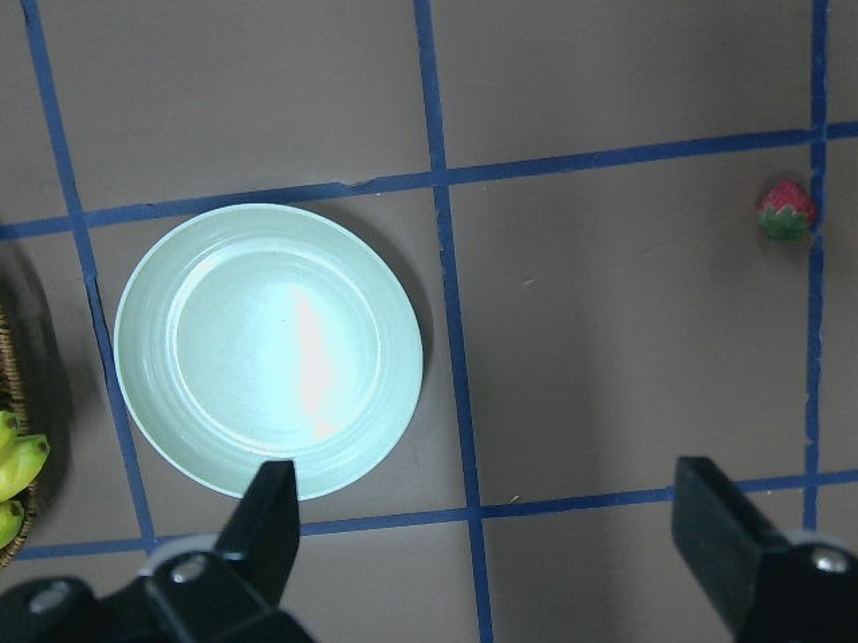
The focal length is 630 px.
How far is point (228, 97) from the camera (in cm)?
39.3
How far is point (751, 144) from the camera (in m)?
0.40
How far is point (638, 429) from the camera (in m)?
0.44
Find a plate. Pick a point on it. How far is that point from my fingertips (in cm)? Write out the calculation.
Where the fingertips would meet: pixel (484, 471), depth ≈ 15.9 cm
Plate: pixel (266, 335), depth ≈ 42.0 cm
Ahead = object depth − fingertip depth = 42.0 − 15.9 = 26.1 cm
Right of the fingertips ≈ -12.8 cm
Down from the fingertips ≈ -2.8 cm
Straight-line distance = √(ahead² + right² + down²) = √(26.1² + (-12.8)² + (-2.8)²) = 29.2 cm
